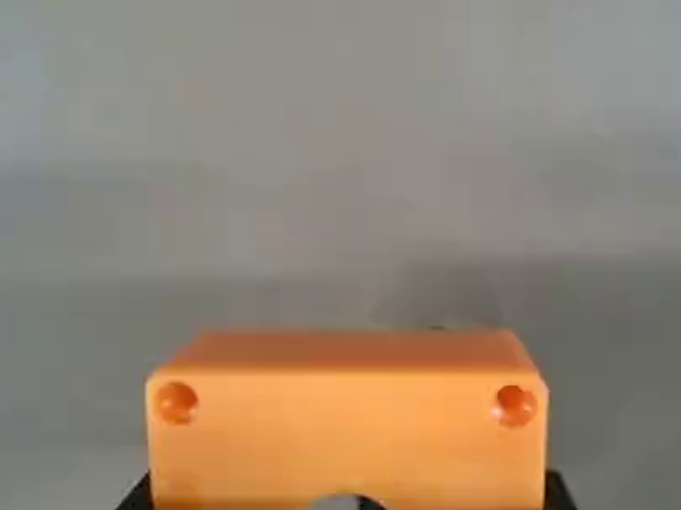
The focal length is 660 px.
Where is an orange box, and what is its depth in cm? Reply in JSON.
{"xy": [268, 423], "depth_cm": 12.3}
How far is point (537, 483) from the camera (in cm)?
12.4
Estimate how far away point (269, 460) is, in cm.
12.4
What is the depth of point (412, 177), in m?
0.280
